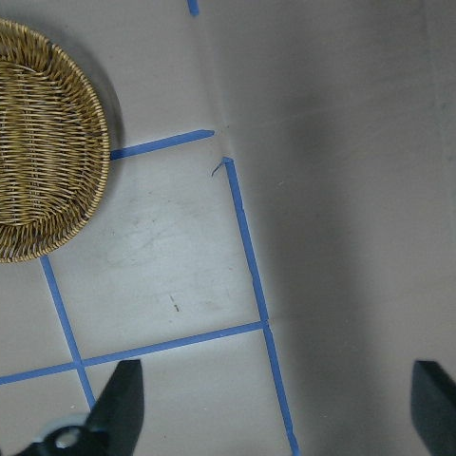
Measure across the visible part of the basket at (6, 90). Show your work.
Actual size ≈ 24.0 cm
Edge pixels: (17, 24), (17, 260)
Apparent size = 260 - 24 = 236 px
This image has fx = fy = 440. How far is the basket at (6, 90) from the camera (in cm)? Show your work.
Distance = focal length × actual size / apparent size = 440 × 24.0 / 236 = 44.7 cm
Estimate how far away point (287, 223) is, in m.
0.504
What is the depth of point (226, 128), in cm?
48.3
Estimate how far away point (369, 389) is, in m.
0.548
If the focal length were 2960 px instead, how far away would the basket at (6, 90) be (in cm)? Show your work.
Distance = focal length × actual size / apparent size = 2960 × 24.0 / 236 = 301.0 cm
